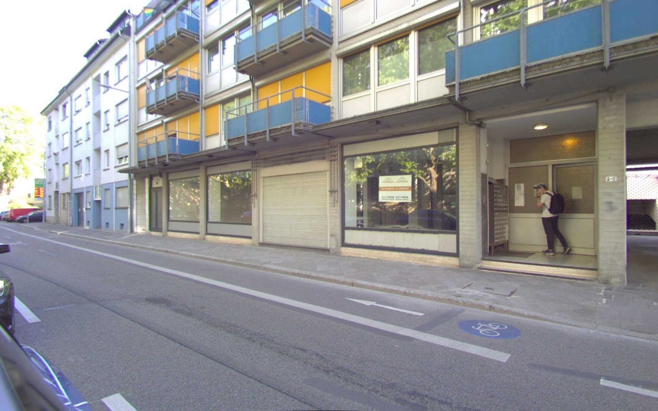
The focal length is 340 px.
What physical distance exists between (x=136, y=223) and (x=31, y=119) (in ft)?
269

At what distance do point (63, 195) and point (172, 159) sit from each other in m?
27.1

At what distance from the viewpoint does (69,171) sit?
32.2 meters

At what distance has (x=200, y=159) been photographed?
48.3 ft

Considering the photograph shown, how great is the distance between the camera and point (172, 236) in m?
17.9

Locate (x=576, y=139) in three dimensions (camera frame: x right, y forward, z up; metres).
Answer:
(6.33, 8.55, 1.56)

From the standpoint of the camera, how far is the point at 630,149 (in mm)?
6103

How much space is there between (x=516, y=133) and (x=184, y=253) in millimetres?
11103

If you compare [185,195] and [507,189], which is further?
[185,195]

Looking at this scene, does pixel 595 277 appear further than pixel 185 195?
No

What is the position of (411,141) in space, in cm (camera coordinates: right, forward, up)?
(229, 891, 159)

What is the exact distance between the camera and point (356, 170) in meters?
11.0

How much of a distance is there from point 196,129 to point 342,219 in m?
9.74

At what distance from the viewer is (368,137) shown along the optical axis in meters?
9.79

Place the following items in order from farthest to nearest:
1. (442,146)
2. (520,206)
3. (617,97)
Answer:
(520,206), (442,146), (617,97)

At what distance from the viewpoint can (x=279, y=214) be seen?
12.4 metres

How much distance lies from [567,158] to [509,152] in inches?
54.0

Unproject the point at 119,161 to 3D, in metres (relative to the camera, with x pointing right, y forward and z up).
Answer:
(-14.22, 23.79, 2.90)

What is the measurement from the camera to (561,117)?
7461mm

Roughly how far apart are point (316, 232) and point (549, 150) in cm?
692

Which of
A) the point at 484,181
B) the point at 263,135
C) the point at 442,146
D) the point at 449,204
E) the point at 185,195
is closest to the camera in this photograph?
the point at 484,181

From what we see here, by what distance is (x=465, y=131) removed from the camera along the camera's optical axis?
790 centimetres

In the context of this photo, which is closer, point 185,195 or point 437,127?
point 437,127
